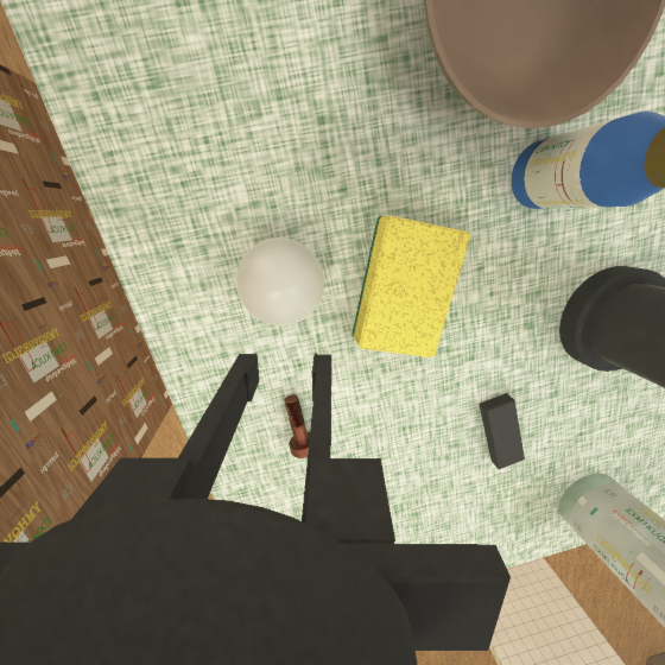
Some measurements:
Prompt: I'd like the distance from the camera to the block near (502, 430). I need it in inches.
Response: 12.2 inches.

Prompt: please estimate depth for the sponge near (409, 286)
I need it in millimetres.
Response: 237 millimetres.

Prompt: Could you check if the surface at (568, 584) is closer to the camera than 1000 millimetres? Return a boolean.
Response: False

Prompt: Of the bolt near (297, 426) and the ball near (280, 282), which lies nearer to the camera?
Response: The ball.

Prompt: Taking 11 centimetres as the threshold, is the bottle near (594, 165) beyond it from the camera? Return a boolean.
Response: True

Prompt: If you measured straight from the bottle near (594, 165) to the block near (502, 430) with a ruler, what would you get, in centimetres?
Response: 21.8 centimetres.

